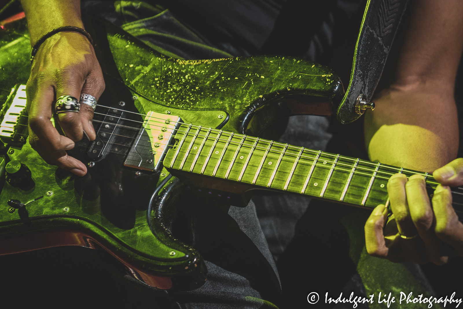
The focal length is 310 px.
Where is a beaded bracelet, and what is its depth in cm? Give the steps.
Position in the image: (56, 32)
Edge pixels: (32, 47), (84, 30)
Size in the image = √((84 − 32)² + (47 − 30)²) = 55 px
Physical size ≈ 5.8 cm
Depth = focal length × physical size ÷ size in the image = 310 × 5.8 ÷ 55 = 32.7 cm
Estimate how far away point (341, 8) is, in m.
0.44
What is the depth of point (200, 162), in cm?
27.2
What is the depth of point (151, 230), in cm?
26.3
